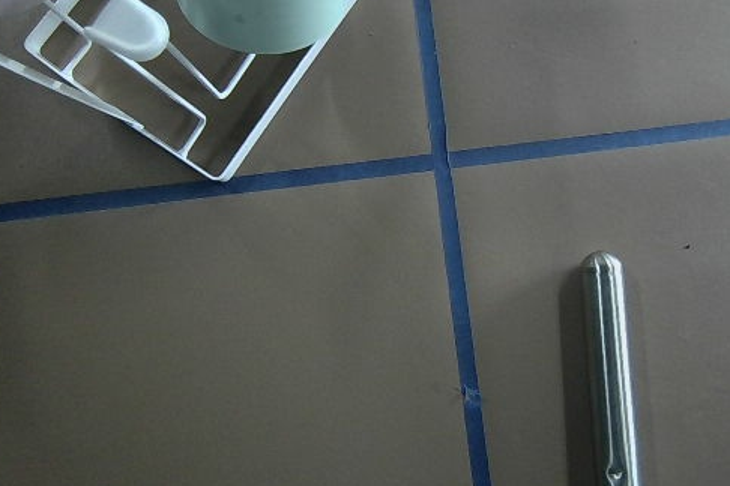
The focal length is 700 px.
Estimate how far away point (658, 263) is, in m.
0.404
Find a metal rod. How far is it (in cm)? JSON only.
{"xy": [610, 371], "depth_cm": 38.1}
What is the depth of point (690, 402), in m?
0.399
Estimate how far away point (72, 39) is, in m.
0.392
